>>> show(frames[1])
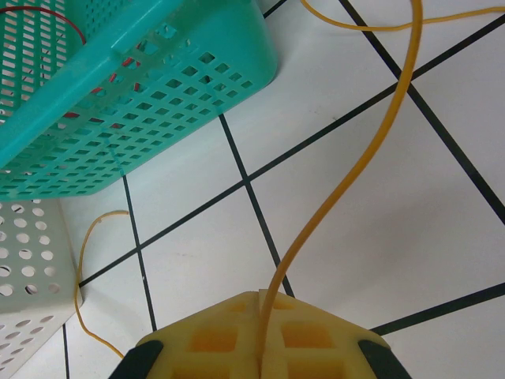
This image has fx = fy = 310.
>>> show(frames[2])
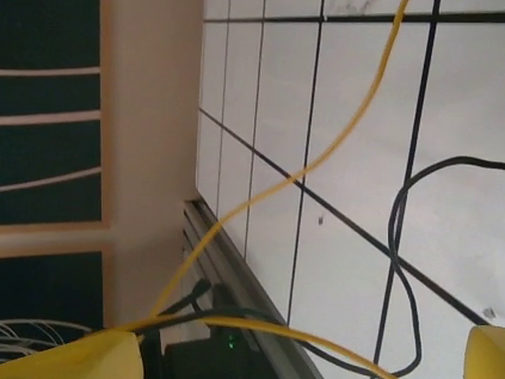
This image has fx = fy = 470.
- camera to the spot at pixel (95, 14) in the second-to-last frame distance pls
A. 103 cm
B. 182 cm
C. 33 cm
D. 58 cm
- C.
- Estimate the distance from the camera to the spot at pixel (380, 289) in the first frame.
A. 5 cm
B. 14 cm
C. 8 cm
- B.
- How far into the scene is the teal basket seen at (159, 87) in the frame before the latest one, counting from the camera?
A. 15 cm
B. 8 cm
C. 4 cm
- A.
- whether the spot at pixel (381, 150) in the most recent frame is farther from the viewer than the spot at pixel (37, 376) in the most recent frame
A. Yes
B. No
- A.
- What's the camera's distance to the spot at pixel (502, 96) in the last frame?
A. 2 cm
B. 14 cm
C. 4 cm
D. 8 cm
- B.
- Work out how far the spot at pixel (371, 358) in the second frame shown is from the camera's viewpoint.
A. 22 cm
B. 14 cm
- A.
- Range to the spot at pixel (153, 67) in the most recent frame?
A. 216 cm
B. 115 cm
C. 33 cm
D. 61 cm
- D.
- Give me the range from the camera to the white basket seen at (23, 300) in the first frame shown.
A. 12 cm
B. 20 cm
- B.
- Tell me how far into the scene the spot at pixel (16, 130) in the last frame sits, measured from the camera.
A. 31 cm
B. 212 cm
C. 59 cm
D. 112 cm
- C.
